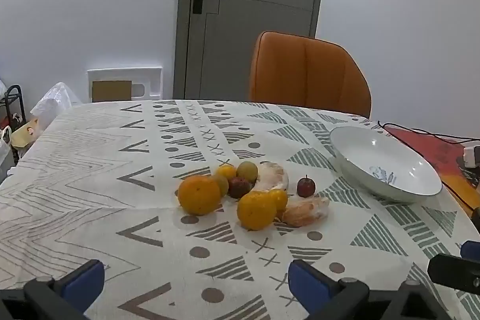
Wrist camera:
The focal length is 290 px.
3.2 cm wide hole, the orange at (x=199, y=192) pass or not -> no
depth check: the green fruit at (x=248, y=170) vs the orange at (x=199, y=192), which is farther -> For the green fruit at (x=248, y=170) versus the orange at (x=199, y=192), the deeper object is the green fruit.
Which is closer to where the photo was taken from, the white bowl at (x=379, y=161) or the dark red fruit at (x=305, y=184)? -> Looking at the white bowl at (x=379, y=161) and the dark red fruit at (x=305, y=184), the camera sits closer to the dark red fruit.
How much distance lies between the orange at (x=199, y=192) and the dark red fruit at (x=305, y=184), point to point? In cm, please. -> Straight-line distance, the orange at (x=199, y=192) to the dark red fruit at (x=305, y=184): 14 cm.
